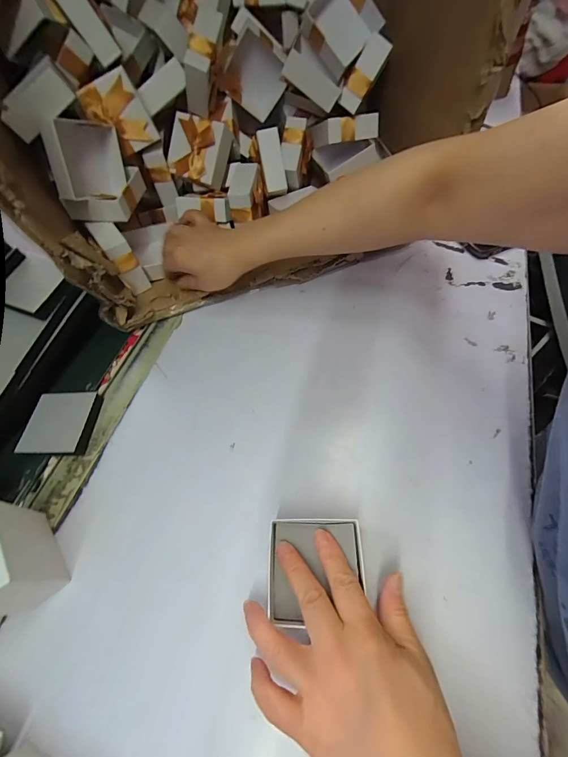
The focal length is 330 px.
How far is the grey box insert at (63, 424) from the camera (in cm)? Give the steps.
Edges: (15, 452), (101, 397)
Real size ≈ 10.4 cm
Apparent size = √((101 - 15)² + (452 - 397)²) = 102 px
Distance from the camera = focal length · real size / apparent size = 330 · 10.4 / 102 = 33.6 cm
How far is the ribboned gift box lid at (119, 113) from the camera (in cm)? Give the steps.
Edges: (97, 78), (137, 152)
Real size ≈ 9.6 cm
Apparent size = √((137 - 97)² + (152 - 78)²) = 84 px
Distance from the camera = focal length · real size / apparent size = 330 · 9.6 / 84 = 37.7 cm
